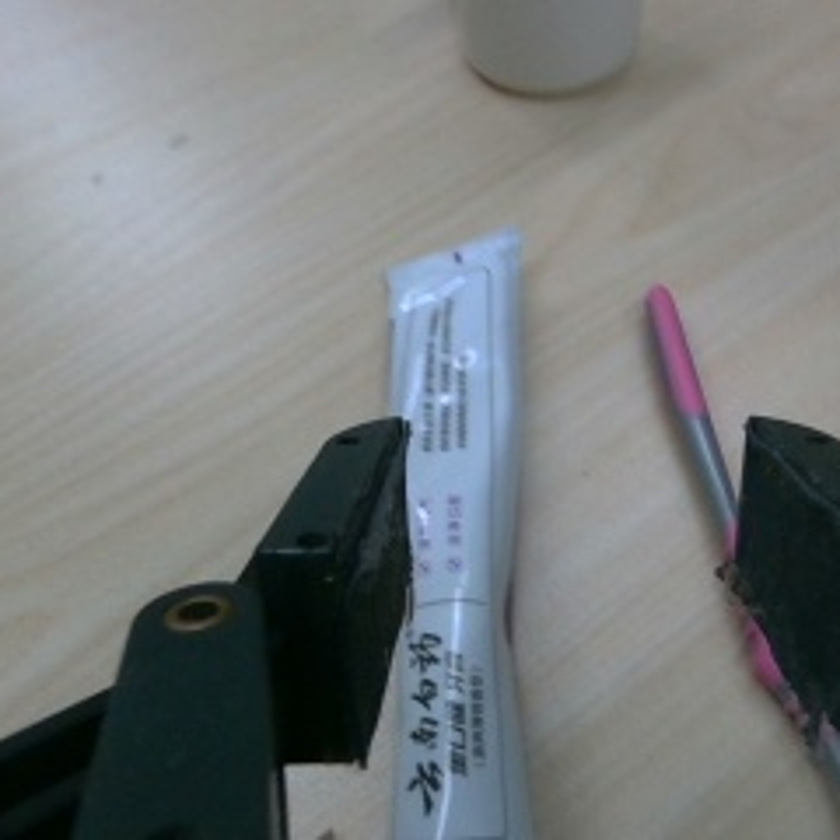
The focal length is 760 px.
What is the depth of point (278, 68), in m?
0.305
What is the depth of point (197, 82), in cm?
30.3
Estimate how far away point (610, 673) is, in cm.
17.2
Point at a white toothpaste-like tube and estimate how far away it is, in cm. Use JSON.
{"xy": [460, 796], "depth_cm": 13.1}
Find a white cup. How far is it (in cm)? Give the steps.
Position in the image: (544, 43)
Endpoints: (463, 47), (635, 47)
Size in the image = 635 - 463 = 172 px
Physical size ~ 6.4 cm
Depth = focal length * physical size / size in the image = 760 * 6.4 / 172 = 28.3 cm
